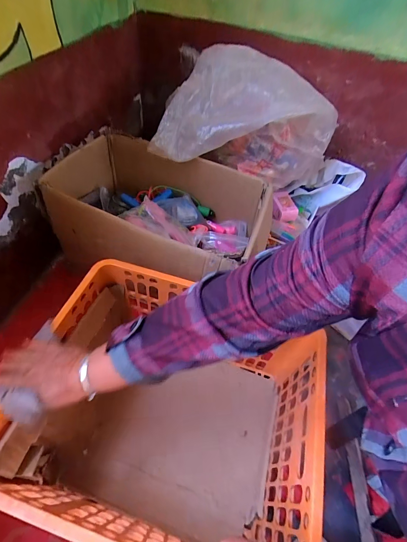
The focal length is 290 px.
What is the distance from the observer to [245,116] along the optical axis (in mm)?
732

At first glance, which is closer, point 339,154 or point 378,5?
point 378,5

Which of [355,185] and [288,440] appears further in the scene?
[355,185]

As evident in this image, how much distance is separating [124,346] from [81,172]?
0.71 metres

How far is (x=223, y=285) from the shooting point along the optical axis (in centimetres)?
33.0

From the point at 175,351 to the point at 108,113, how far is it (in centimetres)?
115.8

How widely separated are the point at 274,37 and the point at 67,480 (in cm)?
146.1

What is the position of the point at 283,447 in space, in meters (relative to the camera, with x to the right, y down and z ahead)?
(0.149, 0.330, 0.533)

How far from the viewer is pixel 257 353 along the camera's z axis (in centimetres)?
35.0

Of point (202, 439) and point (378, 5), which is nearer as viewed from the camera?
point (202, 439)

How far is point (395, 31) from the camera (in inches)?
33.21

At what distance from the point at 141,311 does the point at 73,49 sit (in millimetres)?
765

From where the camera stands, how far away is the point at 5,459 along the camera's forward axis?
402mm

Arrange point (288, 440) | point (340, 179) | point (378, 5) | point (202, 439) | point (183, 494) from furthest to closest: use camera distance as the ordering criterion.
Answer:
point (340, 179) → point (378, 5) → point (202, 439) → point (183, 494) → point (288, 440)

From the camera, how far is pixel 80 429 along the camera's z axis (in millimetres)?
623

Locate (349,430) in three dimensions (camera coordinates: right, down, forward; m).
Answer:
(0.227, 0.247, 0.443)

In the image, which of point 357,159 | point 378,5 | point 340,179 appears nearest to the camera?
point 378,5

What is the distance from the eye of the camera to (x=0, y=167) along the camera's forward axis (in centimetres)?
66.8

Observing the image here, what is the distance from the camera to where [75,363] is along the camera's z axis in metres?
0.42

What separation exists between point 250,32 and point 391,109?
0.58 meters

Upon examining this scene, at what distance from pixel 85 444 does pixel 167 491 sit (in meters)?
0.20

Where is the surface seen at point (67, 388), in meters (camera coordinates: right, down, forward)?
(-0.193, 0.167, 0.406)

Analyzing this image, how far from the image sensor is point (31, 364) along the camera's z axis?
1.397ft
